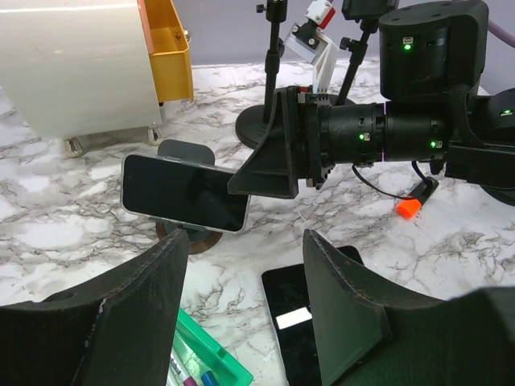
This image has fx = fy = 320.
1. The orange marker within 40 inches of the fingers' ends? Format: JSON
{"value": true}
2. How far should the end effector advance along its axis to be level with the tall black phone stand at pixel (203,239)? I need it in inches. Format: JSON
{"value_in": 5.8}
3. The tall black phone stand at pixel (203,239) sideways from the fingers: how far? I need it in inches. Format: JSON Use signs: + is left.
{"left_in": 2.7}
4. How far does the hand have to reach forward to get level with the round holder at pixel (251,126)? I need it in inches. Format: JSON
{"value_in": 14.4}
